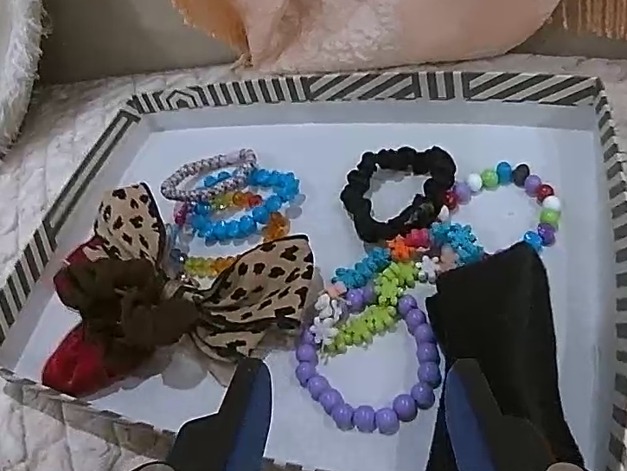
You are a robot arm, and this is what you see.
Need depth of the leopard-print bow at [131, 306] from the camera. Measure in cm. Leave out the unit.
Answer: 22.7
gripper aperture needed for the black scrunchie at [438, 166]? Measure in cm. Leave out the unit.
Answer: 6.2
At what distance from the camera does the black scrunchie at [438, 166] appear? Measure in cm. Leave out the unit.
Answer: 27.3
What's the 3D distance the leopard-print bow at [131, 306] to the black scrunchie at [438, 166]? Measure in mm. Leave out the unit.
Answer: 167
